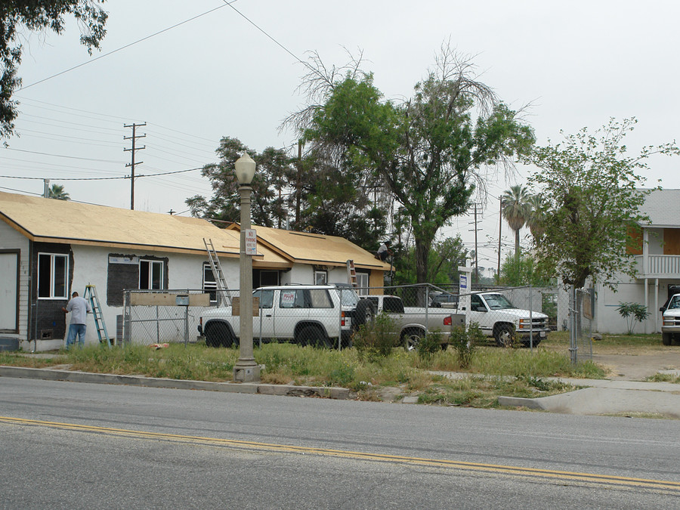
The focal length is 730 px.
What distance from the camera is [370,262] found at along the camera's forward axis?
1329 inches

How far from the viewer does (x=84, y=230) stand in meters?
20.9

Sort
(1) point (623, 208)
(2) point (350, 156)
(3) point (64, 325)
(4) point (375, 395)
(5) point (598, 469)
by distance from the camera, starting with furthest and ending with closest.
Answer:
(2) point (350, 156) → (1) point (623, 208) → (3) point (64, 325) → (4) point (375, 395) → (5) point (598, 469)

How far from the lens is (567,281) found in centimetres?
2780

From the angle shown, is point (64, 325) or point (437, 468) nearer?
point (437, 468)

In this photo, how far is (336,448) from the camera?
7.33 meters

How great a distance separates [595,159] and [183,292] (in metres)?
15.9

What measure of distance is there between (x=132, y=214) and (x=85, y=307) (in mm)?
6361

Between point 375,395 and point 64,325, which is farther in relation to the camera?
point 64,325

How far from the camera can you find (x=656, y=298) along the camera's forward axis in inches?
1292

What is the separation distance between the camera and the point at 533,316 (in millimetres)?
21542

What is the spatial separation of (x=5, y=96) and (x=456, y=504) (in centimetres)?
2105

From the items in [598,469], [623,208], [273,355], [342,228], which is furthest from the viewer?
[342,228]

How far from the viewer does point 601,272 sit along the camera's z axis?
3136cm

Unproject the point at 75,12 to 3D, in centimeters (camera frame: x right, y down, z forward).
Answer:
(-754, -691, 2098)

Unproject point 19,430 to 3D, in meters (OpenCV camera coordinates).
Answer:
(-3.60, 1.97, 8.30)

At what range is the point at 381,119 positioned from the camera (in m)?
33.2

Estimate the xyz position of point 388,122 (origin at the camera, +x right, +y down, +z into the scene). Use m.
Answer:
(2.25, -6.09, 33.38)

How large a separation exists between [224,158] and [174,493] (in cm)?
4304

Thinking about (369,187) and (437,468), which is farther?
(369,187)

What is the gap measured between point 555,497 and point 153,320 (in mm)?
16193

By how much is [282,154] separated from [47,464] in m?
40.7

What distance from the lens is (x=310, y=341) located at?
18601 millimetres
